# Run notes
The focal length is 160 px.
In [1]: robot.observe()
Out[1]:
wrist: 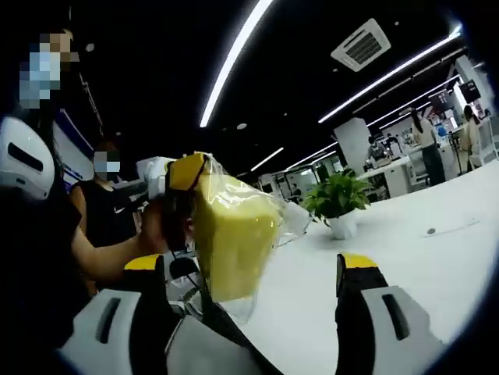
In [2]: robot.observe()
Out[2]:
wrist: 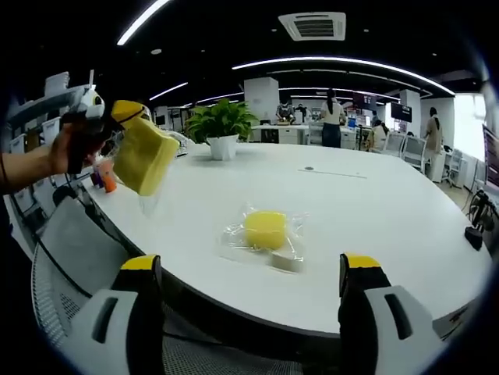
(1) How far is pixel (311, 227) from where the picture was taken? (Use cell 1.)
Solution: 1.128 m
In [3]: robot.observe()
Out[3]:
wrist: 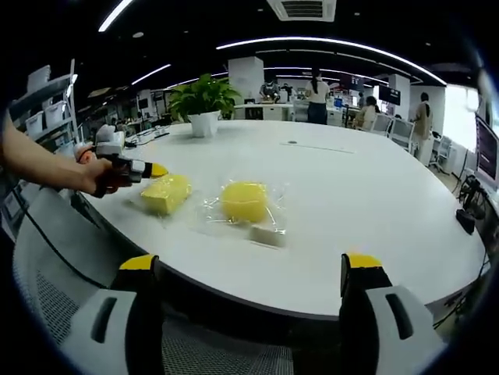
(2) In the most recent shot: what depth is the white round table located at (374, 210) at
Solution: 0.259 m
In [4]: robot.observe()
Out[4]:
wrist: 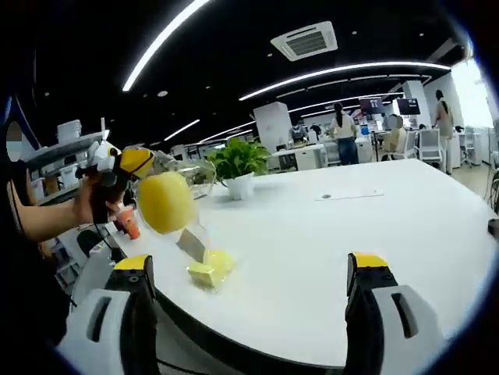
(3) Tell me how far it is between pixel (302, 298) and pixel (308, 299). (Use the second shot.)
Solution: 0.009 m
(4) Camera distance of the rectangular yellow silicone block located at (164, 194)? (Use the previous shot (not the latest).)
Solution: 0.273 m
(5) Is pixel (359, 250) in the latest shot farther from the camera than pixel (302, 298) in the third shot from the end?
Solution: Yep
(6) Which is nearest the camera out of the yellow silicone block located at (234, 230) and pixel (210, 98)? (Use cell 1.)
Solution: The yellow silicone block located at (234, 230)
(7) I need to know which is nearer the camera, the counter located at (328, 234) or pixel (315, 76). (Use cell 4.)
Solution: The counter located at (328, 234)
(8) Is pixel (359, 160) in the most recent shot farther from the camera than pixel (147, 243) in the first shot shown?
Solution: Yep
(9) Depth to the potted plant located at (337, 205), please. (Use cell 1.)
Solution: 0.677 m
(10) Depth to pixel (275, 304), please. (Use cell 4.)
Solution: 0.224 m
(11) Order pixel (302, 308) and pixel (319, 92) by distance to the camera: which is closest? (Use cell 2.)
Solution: Pixel (302, 308)
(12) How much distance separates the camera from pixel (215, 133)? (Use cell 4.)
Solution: 5.762 m
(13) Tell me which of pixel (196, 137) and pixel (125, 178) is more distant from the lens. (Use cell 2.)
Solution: Pixel (196, 137)
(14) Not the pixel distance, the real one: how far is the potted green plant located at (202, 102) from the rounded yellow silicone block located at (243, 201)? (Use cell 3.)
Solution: 0.643 m
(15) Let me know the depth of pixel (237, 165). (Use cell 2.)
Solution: 0.751 m
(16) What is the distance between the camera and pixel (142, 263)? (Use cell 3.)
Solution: 0.075 m
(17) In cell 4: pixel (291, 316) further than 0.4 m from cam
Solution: Nope
